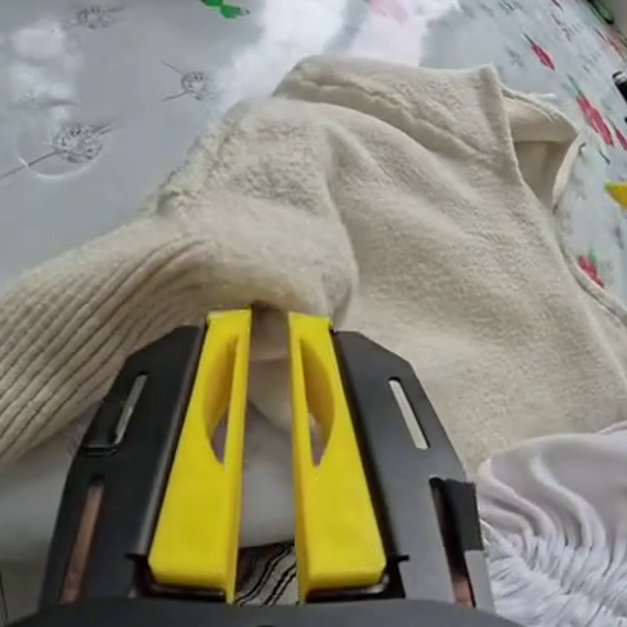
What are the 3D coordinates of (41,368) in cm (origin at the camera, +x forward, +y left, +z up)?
(17.1, 12.5, -2.5)

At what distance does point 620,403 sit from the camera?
0.427m

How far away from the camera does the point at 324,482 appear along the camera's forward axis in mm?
76

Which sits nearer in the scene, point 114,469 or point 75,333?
point 114,469

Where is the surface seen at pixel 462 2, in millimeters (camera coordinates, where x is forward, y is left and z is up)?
(624, -277, 553)

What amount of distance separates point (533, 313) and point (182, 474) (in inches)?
15.11

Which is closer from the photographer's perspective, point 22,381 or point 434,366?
point 22,381

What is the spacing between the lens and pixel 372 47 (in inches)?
16.98

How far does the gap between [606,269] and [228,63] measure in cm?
55.4

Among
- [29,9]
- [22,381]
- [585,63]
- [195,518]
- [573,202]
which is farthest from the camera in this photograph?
[585,63]

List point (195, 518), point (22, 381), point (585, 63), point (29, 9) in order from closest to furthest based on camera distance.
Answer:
point (195, 518) < point (22, 381) < point (29, 9) < point (585, 63)

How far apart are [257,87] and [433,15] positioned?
1.318ft

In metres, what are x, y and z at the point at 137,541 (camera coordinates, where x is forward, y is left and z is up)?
(0.061, 0.029, -0.038)

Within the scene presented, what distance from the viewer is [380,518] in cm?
7.1

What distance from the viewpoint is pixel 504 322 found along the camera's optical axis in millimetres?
353

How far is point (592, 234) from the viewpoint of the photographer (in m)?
0.540

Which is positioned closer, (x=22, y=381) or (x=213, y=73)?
(x=22, y=381)

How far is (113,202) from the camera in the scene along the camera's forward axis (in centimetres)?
24.8

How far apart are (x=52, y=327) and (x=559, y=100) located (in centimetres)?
86.5

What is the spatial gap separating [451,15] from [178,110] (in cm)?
54.0

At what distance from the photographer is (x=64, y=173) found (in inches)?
9.37

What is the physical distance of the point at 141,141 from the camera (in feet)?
0.883

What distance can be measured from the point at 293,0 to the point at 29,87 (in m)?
0.304
